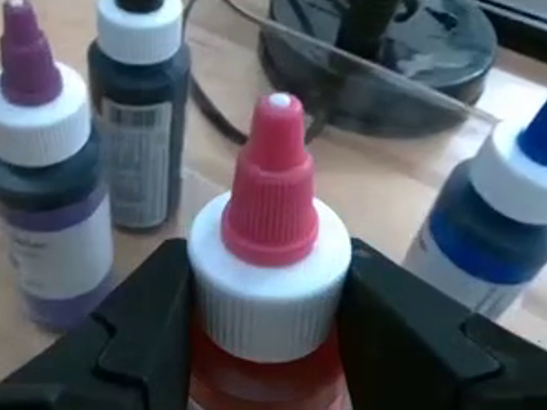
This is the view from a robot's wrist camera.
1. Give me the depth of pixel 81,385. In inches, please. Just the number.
2.3
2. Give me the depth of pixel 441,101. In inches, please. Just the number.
12.1
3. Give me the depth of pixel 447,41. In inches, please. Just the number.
12.6
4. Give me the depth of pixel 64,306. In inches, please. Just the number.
7.7
